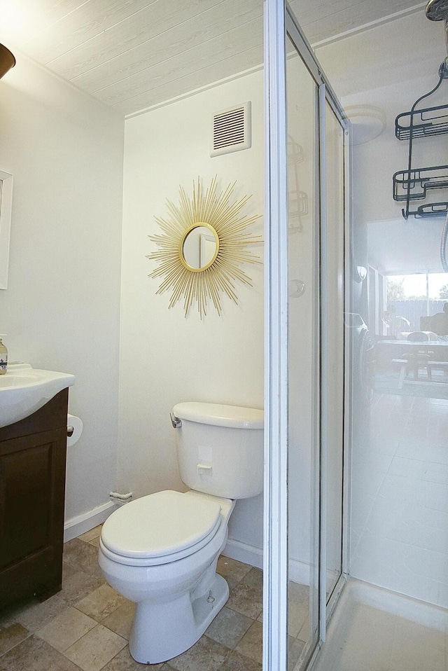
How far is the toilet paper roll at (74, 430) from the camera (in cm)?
174.2
